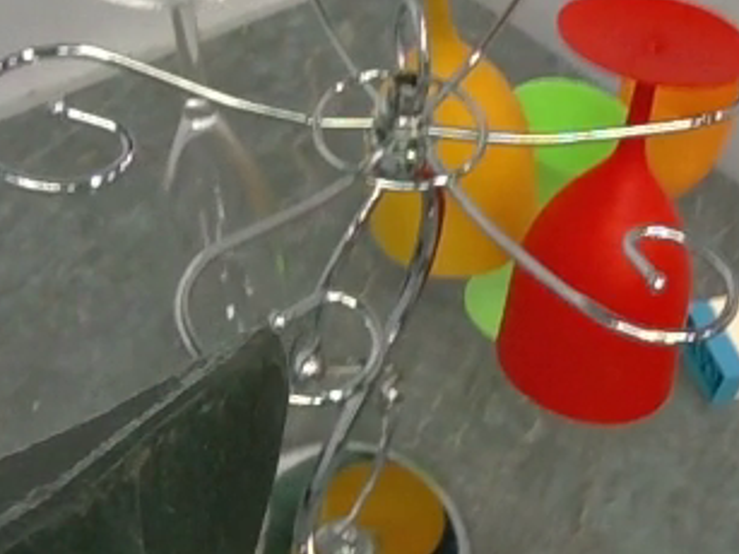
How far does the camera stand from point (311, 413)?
0.648 m

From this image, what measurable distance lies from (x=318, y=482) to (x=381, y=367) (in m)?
0.058

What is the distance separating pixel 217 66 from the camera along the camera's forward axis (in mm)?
855

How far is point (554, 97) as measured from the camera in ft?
2.068

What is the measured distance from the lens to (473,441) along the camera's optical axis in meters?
0.648

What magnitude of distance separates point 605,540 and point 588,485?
37mm

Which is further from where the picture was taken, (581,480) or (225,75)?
(225,75)

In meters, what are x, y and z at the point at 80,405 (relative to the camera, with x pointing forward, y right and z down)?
(0.646, -0.158, 0.072)

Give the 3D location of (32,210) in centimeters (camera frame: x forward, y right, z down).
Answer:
(74.0, -21.2, -4.4)

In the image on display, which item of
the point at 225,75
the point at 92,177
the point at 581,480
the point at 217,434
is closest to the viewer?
the point at 217,434

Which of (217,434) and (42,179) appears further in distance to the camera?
(42,179)

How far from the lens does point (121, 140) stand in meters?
0.774

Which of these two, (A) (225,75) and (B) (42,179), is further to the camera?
(A) (225,75)

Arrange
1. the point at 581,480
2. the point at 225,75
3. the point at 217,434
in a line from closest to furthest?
1. the point at 217,434
2. the point at 581,480
3. the point at 225,75

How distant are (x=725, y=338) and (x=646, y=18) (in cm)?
35.4

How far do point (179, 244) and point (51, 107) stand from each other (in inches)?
6.15

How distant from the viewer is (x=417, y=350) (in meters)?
0.691

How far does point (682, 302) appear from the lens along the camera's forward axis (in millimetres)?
404

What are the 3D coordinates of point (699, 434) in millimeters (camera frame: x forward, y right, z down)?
(663, 215, 105)

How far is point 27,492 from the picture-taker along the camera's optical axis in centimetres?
9.7

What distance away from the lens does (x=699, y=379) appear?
0.689 meters

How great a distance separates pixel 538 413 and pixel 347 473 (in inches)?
5.19

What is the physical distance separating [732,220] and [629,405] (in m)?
0.413
